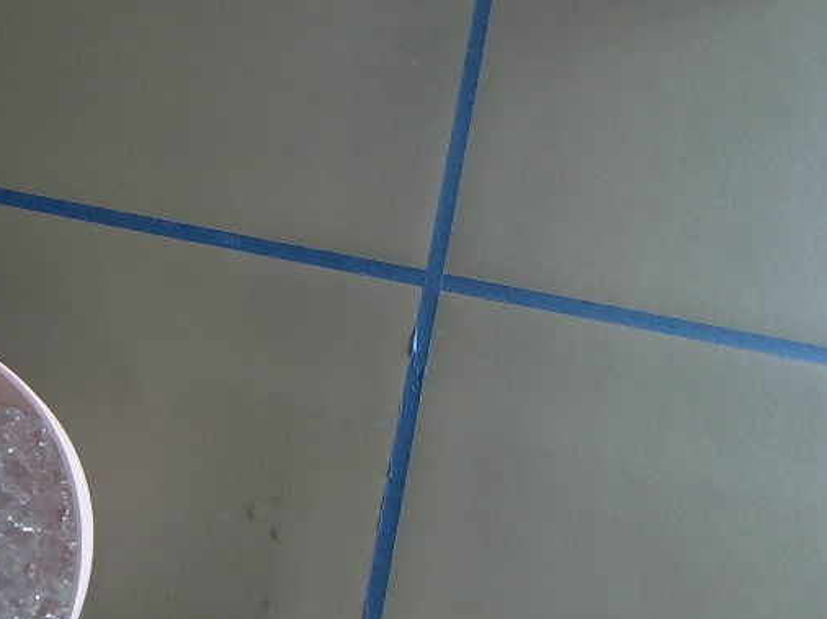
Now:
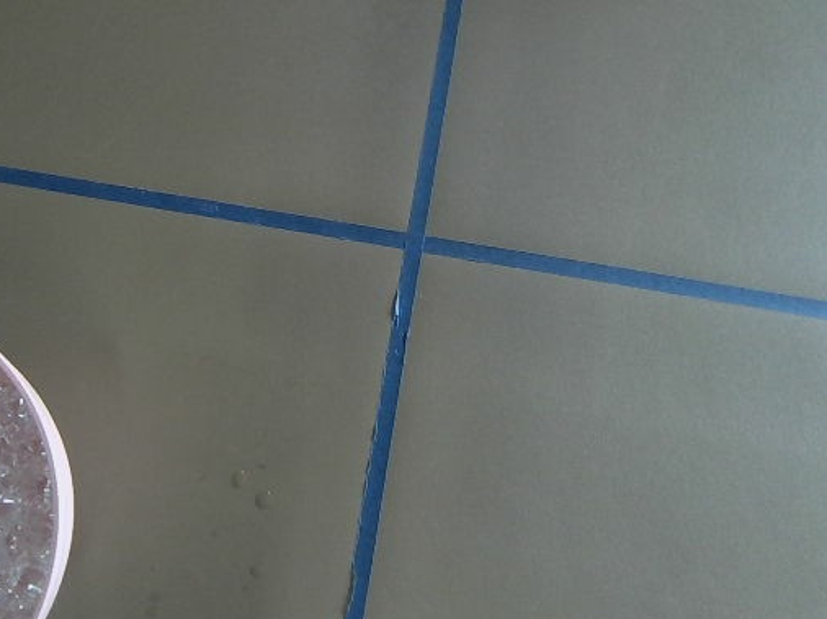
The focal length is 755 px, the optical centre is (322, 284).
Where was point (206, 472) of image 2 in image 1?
[222, 504]
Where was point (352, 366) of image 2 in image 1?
[369, 402]
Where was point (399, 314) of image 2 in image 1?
[417, 351]
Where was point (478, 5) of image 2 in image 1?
[500, 47]
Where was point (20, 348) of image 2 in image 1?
[41, 375]
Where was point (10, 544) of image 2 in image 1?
[29, 572]
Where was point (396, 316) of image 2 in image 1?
[413, 352]
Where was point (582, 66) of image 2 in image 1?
[602, 109]
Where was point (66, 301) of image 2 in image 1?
[87, 329]
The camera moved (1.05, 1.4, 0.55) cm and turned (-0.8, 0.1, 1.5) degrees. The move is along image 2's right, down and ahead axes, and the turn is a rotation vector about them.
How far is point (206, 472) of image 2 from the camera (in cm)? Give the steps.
Match in image 1: (222, 504)
Lens distortion: small
With the camera's turn undone = (222, 504) rotated by (0.8, -0.1, -1.5) degrees = (227, 495)
Parallax in y = 495 − 472 = 23 px
Pixels from centre = 495 − 284 = 211 px
Depth = (focal length × move down − pixels from centre × move ahead) ÷ parallax = (755 × 1.4 − 211 × 0.55) ÷ 23 = (1057 − 116.05) ÷ 23 = 940.95 ÷ 23 = 40.9 cm
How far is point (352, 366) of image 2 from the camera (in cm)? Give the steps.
Match in image 1: (369, 402)
Lens distortion: small
With the camera's turn undone = (369, 402) rotated by (0.8, -0.1, -1.5) degrees = (371, 390)
Parallax in y = 390 − 366 = 24 px
Pixels from centre = 390 − 284 = 106 px
Depth = (focal length × move down − pixels from centre × move ahead) ÷ parallax = (755 × 1.4 − 106 × 0.55) ÷ 24 = (1057 − 58.3) ÷ 24 = 998.7 ÷ 24 = 41.6 cm
